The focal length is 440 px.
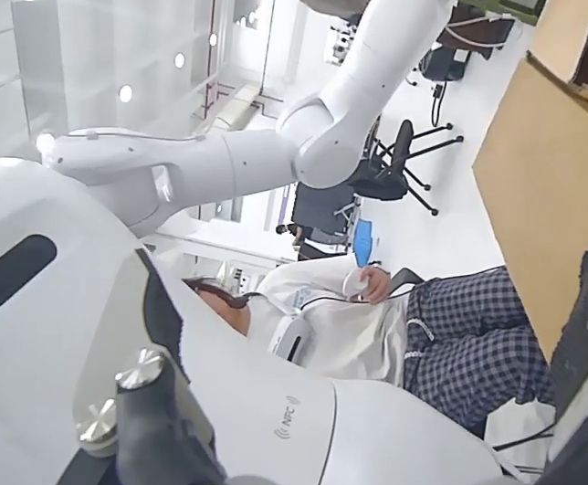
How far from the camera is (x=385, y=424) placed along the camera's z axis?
1.268ft

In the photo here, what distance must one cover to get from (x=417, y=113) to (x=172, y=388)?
4154 mm

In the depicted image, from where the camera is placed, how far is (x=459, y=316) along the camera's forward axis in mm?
993

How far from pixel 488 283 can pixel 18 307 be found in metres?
0.862

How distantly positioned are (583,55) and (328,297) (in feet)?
3.349

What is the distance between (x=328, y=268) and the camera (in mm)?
1297

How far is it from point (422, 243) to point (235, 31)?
4.688 metres

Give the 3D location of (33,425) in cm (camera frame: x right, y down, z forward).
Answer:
(-15.4, 10.8, 29.2)

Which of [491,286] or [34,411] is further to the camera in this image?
[491,286]

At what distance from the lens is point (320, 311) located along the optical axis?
119.3cm

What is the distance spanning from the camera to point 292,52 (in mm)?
6061

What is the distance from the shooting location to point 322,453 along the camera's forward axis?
1.163 feet

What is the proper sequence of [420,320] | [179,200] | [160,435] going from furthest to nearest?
1. [420,320]
2. [179,200]
3. [160,435]

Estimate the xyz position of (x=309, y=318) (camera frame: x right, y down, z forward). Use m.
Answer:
(0.028, 0.202, 1.186)

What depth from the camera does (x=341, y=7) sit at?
213.1 centimetres

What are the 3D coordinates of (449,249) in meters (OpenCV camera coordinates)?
(0.936, 0.055, 2.646)

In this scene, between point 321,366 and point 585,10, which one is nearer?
point 585,10

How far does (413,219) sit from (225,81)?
4.256m

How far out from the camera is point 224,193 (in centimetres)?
60.0

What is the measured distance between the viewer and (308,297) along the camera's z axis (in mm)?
1232

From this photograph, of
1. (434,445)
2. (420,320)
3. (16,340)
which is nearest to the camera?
(16,340)

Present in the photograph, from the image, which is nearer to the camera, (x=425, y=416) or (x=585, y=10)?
(x=585, y=10)

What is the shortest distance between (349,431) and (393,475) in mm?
51
